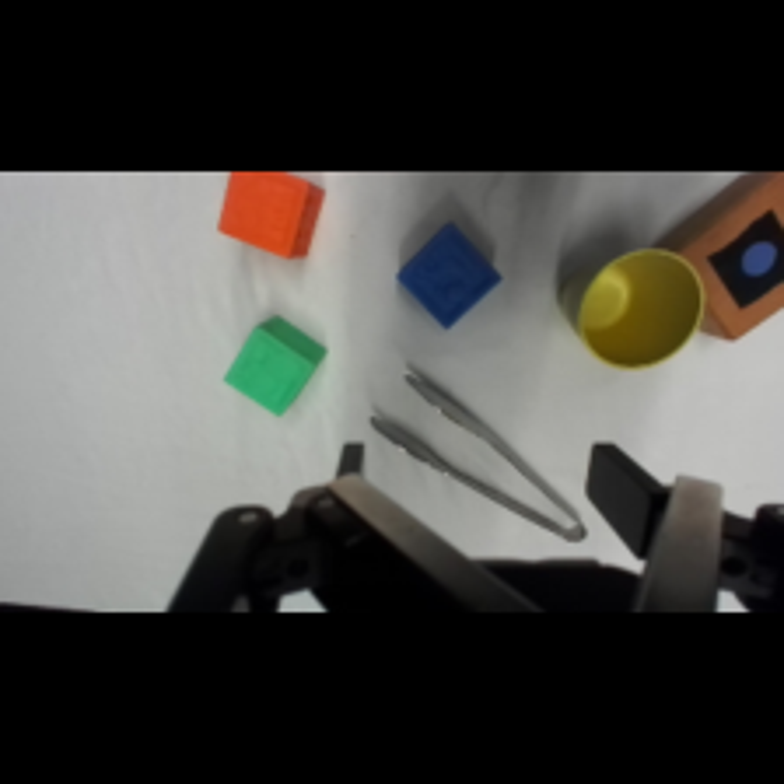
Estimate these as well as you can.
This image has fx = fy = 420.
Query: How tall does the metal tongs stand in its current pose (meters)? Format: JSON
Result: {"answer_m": 0.015}
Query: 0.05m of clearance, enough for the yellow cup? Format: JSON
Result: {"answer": false}
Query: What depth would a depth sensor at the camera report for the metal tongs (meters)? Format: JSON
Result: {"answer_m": 0.383}
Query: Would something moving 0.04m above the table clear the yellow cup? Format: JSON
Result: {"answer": false}
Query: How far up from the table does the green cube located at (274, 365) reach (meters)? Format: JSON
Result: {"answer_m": 0.051}
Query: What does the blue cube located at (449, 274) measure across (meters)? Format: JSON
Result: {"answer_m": 0.052}
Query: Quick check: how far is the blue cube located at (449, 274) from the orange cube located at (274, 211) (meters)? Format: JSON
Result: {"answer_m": 0.133}
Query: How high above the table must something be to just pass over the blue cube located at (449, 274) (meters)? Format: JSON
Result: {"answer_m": 0.049}
